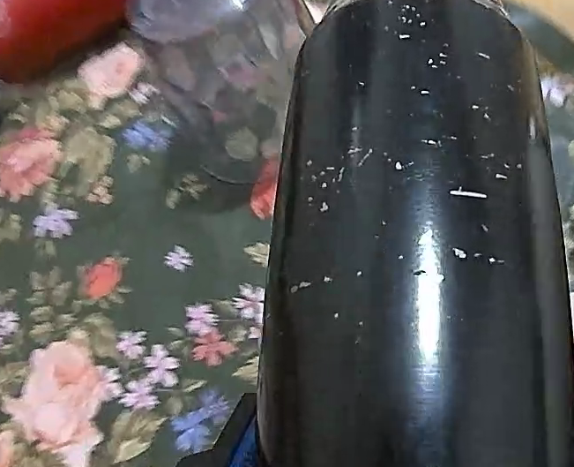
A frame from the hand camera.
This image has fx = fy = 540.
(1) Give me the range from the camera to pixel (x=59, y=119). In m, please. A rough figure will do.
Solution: 0.29 m
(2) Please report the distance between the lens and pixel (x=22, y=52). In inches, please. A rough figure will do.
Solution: 11 in
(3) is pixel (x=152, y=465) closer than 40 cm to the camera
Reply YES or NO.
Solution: YES
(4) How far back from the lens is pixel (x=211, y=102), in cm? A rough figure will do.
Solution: 19 cm
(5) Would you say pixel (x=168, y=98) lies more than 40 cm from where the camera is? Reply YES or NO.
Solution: NO
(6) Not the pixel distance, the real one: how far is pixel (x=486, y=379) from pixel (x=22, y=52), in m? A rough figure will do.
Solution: 0.31 m
